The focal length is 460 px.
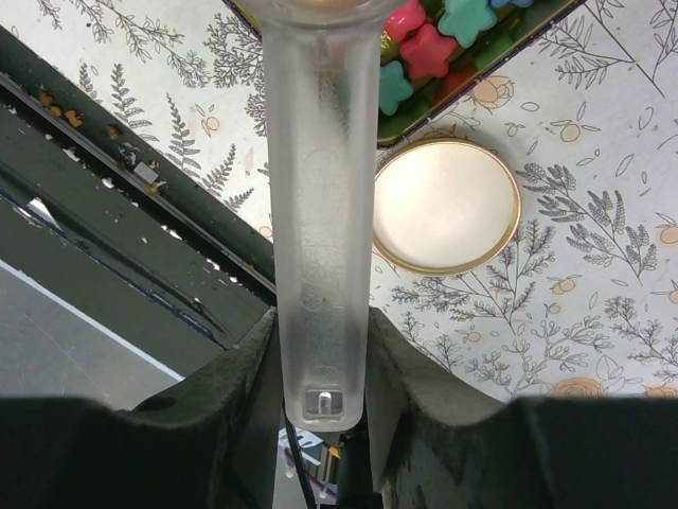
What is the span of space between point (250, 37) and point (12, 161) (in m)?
0.178

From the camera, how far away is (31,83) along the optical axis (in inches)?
10.50

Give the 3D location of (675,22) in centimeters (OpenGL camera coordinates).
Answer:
(14.6, 10.0, -20.2)

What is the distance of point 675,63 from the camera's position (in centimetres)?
21.1

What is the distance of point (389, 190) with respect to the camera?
10.29 inches

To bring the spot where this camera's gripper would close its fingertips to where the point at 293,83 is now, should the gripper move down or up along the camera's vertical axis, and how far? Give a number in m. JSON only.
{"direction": "up", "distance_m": 0.054}

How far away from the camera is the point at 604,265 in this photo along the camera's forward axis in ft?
0.904

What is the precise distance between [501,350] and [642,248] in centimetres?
11.0

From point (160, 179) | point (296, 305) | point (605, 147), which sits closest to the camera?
point (296, 305)

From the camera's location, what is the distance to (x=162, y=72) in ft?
0.783

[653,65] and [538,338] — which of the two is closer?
[653,65]

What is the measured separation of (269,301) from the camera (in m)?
0.325

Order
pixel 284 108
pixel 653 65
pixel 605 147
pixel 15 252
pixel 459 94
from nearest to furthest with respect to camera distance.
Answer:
pixel 284 108 → pixel 459 94 → pixel 653 65 → pixel 605 147 → pixel 15 252

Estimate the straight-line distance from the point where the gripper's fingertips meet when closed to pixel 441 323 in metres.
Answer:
0.186

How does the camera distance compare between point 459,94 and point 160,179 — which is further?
point 160,179

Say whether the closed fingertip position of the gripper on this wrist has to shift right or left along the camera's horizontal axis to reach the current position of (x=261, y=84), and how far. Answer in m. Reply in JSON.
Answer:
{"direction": "left", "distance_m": 0.036}

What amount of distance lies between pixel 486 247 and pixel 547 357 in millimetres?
111

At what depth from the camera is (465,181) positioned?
251 millimetres

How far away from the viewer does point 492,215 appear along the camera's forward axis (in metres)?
0.260

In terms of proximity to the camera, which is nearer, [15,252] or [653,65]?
[653,65]

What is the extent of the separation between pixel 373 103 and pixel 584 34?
6.56 inches

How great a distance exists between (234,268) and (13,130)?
0.157 metres

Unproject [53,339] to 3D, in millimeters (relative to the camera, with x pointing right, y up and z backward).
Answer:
(-239, -71, -372)

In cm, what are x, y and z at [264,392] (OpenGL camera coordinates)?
(-1.5, -2.7, -8.9)

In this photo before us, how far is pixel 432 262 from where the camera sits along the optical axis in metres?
0.281

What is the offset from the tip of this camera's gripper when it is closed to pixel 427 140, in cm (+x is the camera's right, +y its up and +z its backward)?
(5.0, 7.9, -8.9)

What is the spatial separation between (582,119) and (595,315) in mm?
134
